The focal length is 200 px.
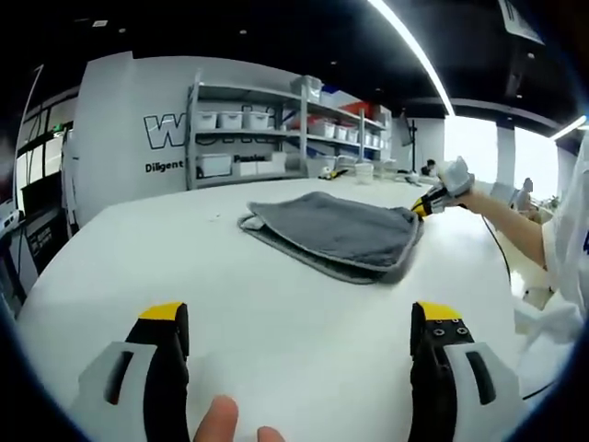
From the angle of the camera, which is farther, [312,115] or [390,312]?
[312,115]

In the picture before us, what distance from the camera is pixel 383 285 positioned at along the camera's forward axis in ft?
0.69

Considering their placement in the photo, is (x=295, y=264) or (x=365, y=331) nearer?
(x=365, y=331)

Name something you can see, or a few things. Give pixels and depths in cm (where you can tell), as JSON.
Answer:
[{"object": "table", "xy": [276, 304], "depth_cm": 18.4}, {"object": "shelving rack", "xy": [248, 129], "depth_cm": 207.2}, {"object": "white wall panel", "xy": [128, 137]}]

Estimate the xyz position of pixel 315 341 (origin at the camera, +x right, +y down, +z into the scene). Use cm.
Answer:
(1.4, 9.9, 13.9)

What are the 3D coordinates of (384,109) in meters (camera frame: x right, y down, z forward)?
(2.391, -3.118, 4.419)

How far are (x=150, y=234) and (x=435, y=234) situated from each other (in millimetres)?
638

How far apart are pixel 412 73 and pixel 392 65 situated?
56.7 cm

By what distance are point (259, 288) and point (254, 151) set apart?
290.7 cm

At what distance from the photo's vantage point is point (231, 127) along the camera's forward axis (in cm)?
204.7

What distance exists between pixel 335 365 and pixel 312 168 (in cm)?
261.6

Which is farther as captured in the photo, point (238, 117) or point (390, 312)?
point (238, 117)

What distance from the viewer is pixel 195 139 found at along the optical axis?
2180 millimetres

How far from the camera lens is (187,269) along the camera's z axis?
0.763 feet

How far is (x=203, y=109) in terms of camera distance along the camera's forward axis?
2.12m

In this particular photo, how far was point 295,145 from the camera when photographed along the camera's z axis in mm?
3212

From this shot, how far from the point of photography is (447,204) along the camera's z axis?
0.36 metres

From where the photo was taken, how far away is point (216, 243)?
0.32m
